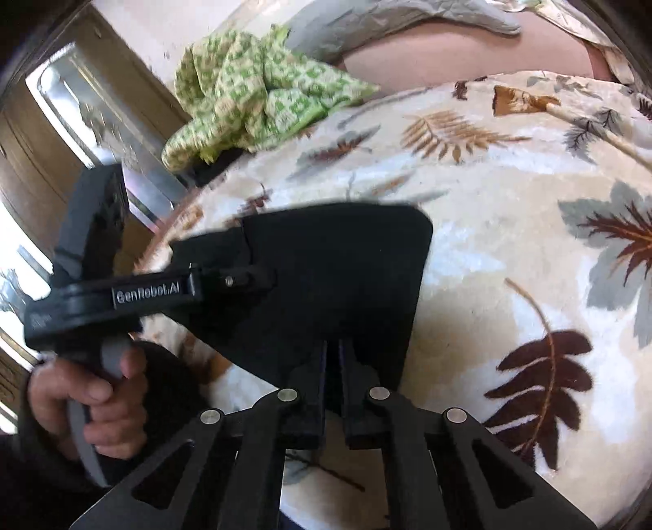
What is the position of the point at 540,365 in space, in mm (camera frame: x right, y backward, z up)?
(101, -85, -41)

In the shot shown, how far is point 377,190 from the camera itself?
0.758 feet

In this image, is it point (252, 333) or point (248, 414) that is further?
point (252, 333)

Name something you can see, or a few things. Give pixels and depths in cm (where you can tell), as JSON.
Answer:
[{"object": "grey pillow", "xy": [387, 20]}, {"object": "green patterned cloth", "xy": [253, 102], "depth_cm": 46.5}, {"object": "pants", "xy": [346, 265], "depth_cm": 16.4}, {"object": "blanket", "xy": [509, 244], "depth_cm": 13.1}]

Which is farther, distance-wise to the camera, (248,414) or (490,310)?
(490,310)

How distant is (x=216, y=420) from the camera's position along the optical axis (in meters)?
0.060

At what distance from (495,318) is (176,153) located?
0.840 m

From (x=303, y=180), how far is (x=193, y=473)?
0.338 m

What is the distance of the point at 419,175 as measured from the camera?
0.215m

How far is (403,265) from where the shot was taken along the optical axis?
0.148 metres

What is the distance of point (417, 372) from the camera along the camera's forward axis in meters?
0.119

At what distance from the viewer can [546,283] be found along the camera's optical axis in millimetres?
104

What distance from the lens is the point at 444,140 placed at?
0.233 metres

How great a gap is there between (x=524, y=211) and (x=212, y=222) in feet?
1.325

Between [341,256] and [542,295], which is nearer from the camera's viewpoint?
[542,295]

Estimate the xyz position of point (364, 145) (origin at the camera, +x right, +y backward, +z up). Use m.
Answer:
(0.044, -0.312, 0.188)

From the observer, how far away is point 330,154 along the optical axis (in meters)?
0.342

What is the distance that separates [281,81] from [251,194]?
344 mm
